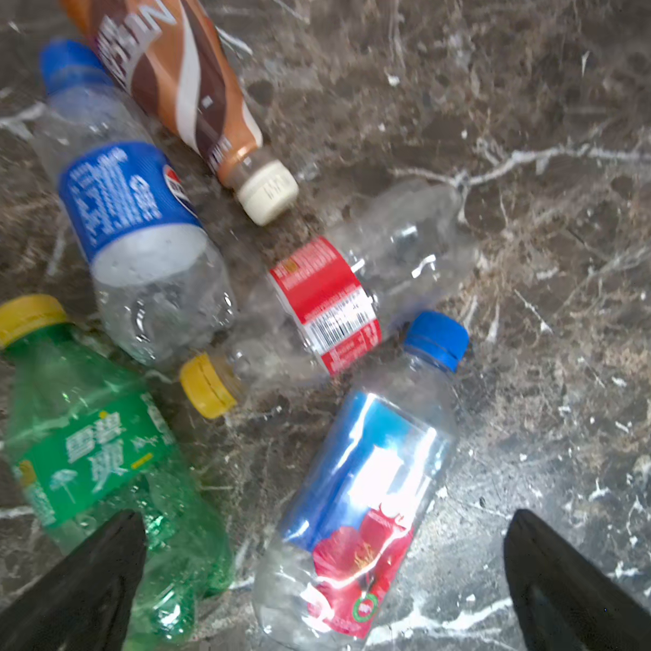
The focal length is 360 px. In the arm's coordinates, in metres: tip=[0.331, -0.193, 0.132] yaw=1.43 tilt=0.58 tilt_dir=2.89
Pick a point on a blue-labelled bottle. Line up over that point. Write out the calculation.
Blue-labelled bottle: at (336, 550)
Spot straight below the gripper: (304, 441)
Offset right in the image ≈ 0.012 m
Offset up in the image ≈ -0.035 m
Image right, in the arm's axes = (cos(yaw), sin(yaw)) = (cos(1.43), sin(1.43)) = (0.140, 0.990)
Image up, in the arm's axes = (-sin(yaw), cos(yaw)) = (-0.990, 0.140)
Move = offset right × image right + offset up × image up = 0.012 × (0.140, 0.990) + (-0.035) × (-0.990, 0.140) = (0.036, 0.007) m
New position = tip + move = (0.331, -0.193) + (0.036, 0.007) = (0.367, -0.186) m
Length of the move = √(0.036² + 0.007²) = 0.037 m
Already lined up (within 0.02 m)? 0.037 ≥ 0.02, so no
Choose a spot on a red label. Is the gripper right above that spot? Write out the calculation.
Red label: at (318, 283)
Spot straight below the gripper: (304, 441)
Offset right in the image ≈ 0.003 m
Offset up in the image ≈ 0.076 m
Image right, in the arm's axes = (cos(yaw), sin(yaw)) = (cos(1.43), sin(1.43)) = (0.140, 0.990)
Image up, in the arm's axes = (-sin(yaw), cos(yaw)) = (-0.990, 0.140)
Move = offset right × image right + offset up × image up = 0.003 × (0.140, 0.990) + 0.076 × (-0.990, 0.140) = (-0.075, 0.014) m
New position = tip + move = (0.331, -0.193) + (-0.075, 0.014) = (0.256, -0.179) m
Length of the move = √((-0.075)² + 0.014²) = 0.076 m
Lined up (within 0.02 m)? 0.076 ≥ 0.02, so no
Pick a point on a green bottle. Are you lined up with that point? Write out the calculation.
Green bottle: at (94, 457)
Spot straight below the gripper: (304, 441)
Offset right in the image ≈ -0.090 m
Offset up in the image ≈ 0.006 m (measured parallel to the ground, though from here the point appears below the landing spot)
Image right, in the arm's axes = (cos(yaw), sin(yaw)) = (cos(1.43), sin(1.43)) = (0.140, 0.990)
Image up, in the arm's axes = (-sin(yaw), cos(yaw)) = (-0.990, 0.140)
Move = offset right × image right + offset up × image up = -0.090 × (0.140, 0.990) + 0.006 × (-0.990, 0.140) = (-0.019, -0.088) m
New position = tip + move = (0.331, -0.193) + (-0.019, -0.088) = (0.312, -0.281) m
Length of the move = √((-0.019)² + (-0.088)²) = 0.090 m
Lined up (within 0.02 m)? 0.090 ≥ 0.02, so no
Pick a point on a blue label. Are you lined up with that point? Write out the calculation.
Blue label: at (123, 195)
Spot straight below the gripper: (304, 441)
Offset right in the image ≈ -0.082 m
Offset up in the image ≈ 0.112 m
Image right, in the arm's axes = (cos(yaw), sin(yaw)) = (cos(1.43), sin(1.43)) = (0.140, 0.990)
Image up, in the arm's axes = (-sin(yaw), cos(yaw)) = (-0.990, 0.140)
Move = offset right × image right + offset up × image up = -0.082 × (0.140, 0.990) + 0.112 × (-0.990, 0.140) = (-0.122, -0.066) m
New position = tip + move = (0.331, -0.193) + (-0.122, -0.066) = (0.209, -0.259) m
Length of the move = √((-0.122)² + (-0.066)²) = 0.139 m
Lined up (within 0.02 m)? 0.139 ≥ 0.02, so no
